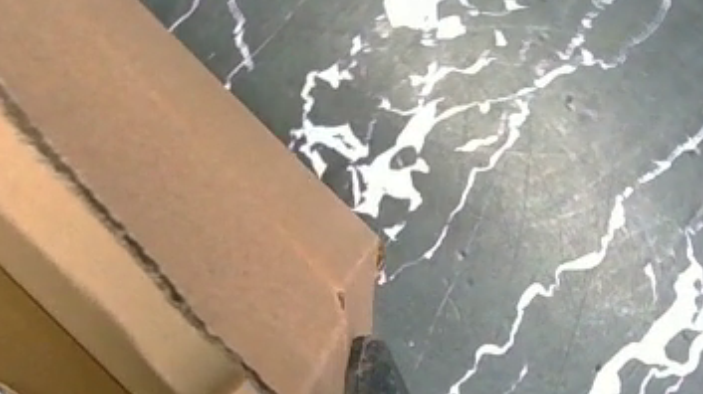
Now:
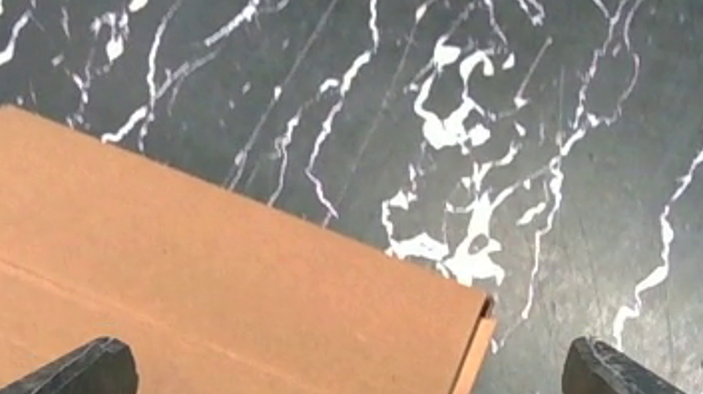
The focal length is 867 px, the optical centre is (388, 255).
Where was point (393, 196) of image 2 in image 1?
[325, 67]
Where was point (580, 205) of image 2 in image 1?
[534, 153]
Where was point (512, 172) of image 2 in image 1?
[473, 87]
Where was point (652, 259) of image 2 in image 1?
[589, 241]
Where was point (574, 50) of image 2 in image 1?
out of view
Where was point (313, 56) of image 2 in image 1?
out of view
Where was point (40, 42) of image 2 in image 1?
out of view
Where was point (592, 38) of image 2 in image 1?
out of view
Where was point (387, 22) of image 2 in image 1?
out of view
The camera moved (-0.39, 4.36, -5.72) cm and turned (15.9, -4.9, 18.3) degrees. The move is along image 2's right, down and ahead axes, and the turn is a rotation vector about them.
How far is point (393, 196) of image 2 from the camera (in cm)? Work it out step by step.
Match in image 1: (325, 67)
Lens distortion: small
Without the rotation = (325, 67) rotated by (-15.9, 4.9, -18.3) degrees = (382, 324)
Shift in y = 324 - 196 = 128 px
Pixels from centre = 324 - 255 = 69 px
Depth = (focal length × move down - pixels from centre × move ahead) / shift = (867 × 4.36 - 69 × (-5.72)) / 128 = (3780.12 - (-394.68)) / 128 = 4174.8 / 128 = 32.6 cm
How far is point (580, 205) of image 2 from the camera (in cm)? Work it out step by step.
Match in image 1: (534, 153)
Lens distortion: small
Without the rotation = (534, 153) rotated by (-15.9, 4.9, -18.3) degrees = (609, 338)
Shift in y = 338 - 205 = 133 px
Pixels from centre = 338 - 255 = 83 px
Depth = (focal length × move down - pixels from centre × move ahead) / shift = (867 × 4.36 - 83 × (-5.72)) / 133 = (3780.12 - (-474.76)) / 133 = 4254.88 / 133 = 32.0 cm
